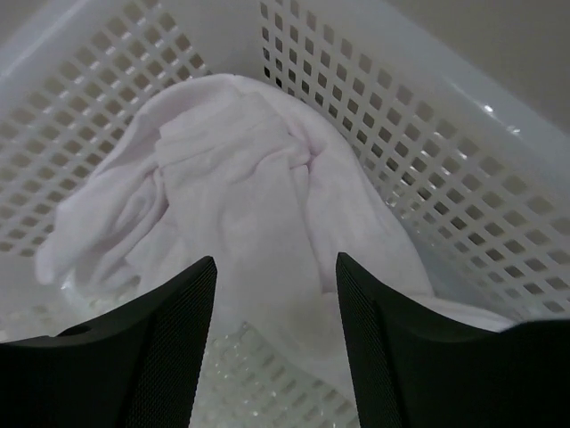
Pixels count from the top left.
The range from the camera to pixel (340, 402) is 20.1 cm.
Of pixel (218, 126) and pixel (452, 123), the more distant from the viewpoint is pixel (218, 126).
The range from the camera to pixel (280, 85) is 21.7 cm.
In camera coordinates, pixel (440, 259) has a depth of 19.8 cm.
From where the picture was taken, pixel (306, 199) is about 20.3 cm away.
Relative to the camera, pixel (405, 195) sits at a depth of 18.8 cm.
The estimated distance from pixel (340, 402) to pixel (452, 123) is 16.2 cm.
